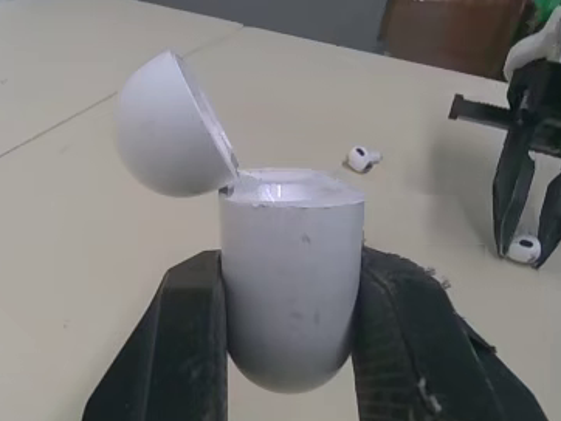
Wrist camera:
The earbud case seen at (287, 274) sits 8 centimetres from the camera.
The camera's distance to point (258, 364) comes out to 8 centimetres.
Point (168, 112) and point (228, 30) differ in depth, and the closer of them is point (168, 112).
Looking at point (474, 217) and point (332, 353), the camera sits closer to point (332, 353).
